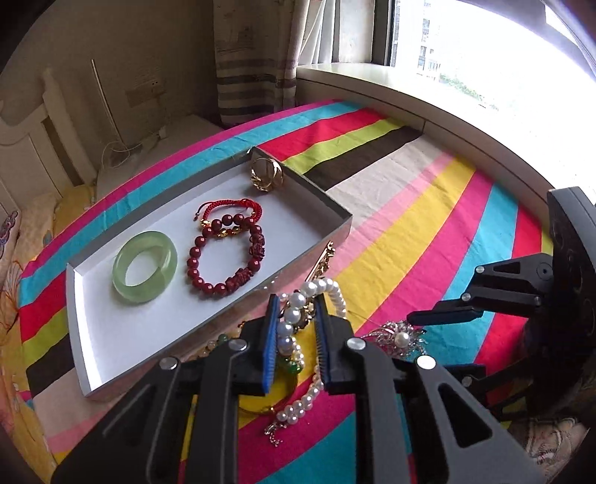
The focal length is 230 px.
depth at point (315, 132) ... 36.1 centimetres
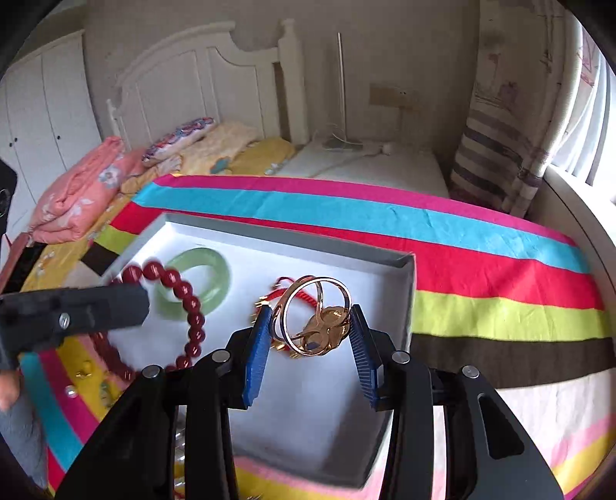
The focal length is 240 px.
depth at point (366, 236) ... 25.0 centimetres
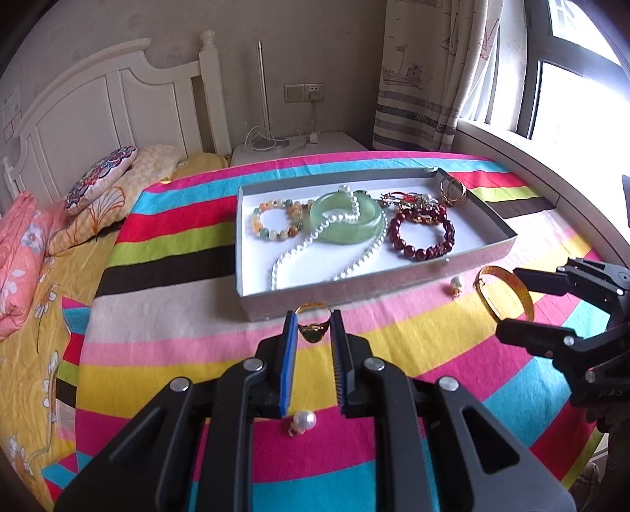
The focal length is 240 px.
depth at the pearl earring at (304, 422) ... 11.8 centimetres
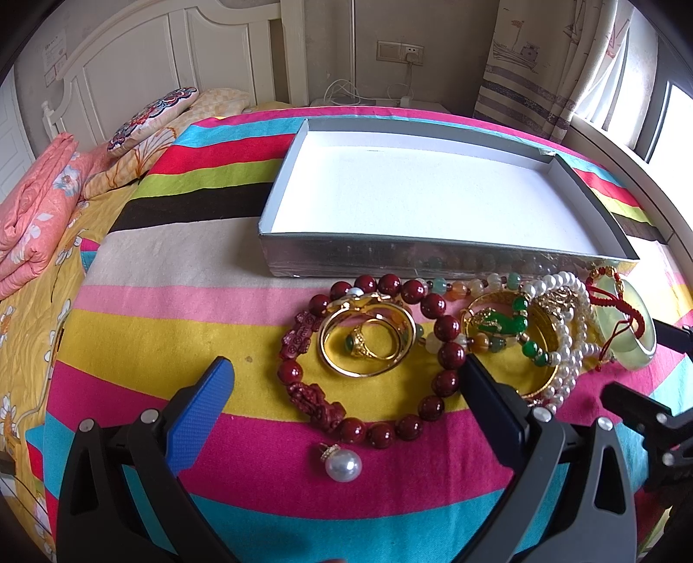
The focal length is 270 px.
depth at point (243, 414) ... 10.2 centimetres
